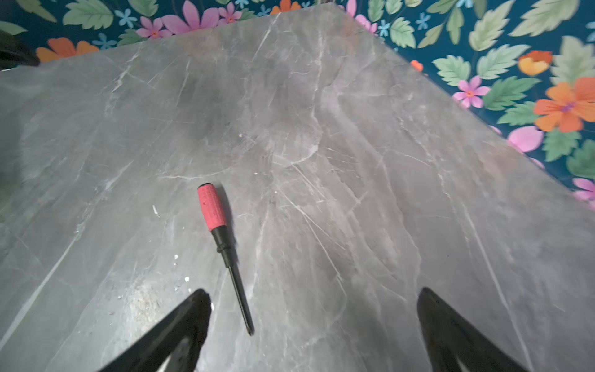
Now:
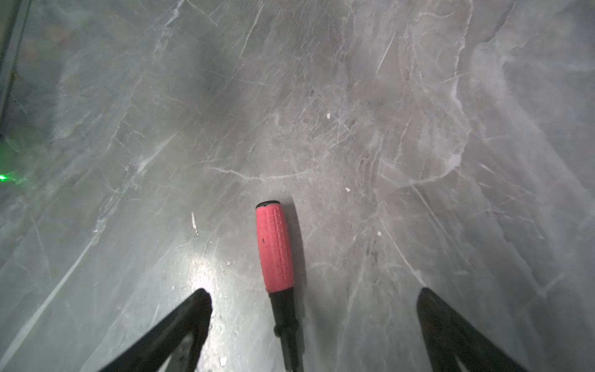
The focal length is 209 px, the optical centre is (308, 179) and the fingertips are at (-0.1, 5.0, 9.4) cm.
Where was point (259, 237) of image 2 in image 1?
[201, 203]
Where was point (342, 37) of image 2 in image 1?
[245, 89]
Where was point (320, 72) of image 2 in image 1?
[233, 111]
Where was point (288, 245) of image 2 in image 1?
[220, 204]
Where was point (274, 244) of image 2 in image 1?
[211, 203]
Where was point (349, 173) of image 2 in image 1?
[256, 164]
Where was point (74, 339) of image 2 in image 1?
[73, 298]
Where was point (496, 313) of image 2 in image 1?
[338, 215]
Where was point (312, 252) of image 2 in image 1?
[237, 210]
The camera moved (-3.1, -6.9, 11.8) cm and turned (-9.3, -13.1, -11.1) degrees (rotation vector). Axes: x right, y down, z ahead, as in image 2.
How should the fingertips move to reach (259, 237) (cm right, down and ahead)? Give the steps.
Match in image 1: (201, 203)
Lens distortion: small
With the camera's turn undone = (201, 203) rotated by (9.3, 13.1, 11.1) degrees = (256, 154)
Parallax in y = 154 - 237 = -83 px
Pixels from centre = 154 - 179 = -25 px
Depth = (focal length * move down - pixels from centre * move ahead) / parallax = (209 * (-6.9) - (-25) * 11.8) / (-83) = (-1442.1 - (-295)) / (-83) = -1147.1 / (-83) = 13.8 cm
Right of the camera: about -3.3 cm
Down from the camera: about 3.6 cm
Offset = (right, down, depth) - fingertips = (-3.3, 3.6, 13.8) - (-0.1, 5.0, 9.4) = (-3.2, -1.4, 4.4) cm
Would the fingertips close on that exact spot? no
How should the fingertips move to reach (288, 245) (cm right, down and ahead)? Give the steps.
Match in image 1: (220, 204)
Lens distortion: small
With the camera's turn undone = (220, 204) rotated by (9.3, 13.1, 11.1) degrees = (272, 158)
Parallax in y = 158 - 245 = -87 px
Pixels from centre = 158 - 179 = -21 px
Depth = (focal length * move down - pixels from centre * move ahead) / parallax = (209 * (-6.9) - (-21) * 11.8) / (-87) = (-1442.1 - (-247.8)) / (-87) = -1194.3 / (-87) = 13.7 cm
Right of the camera: about -1.4 cm
Down from the camera: about 4.1 cm
Offset = (right, down, depth) - fingertips = (-1.4, 4.1, 13.7) - (-0.1, 5.0, 9.4) = (-1.3, -0.9, 4.3) cm
Would the fingertips close on that exact spot? no
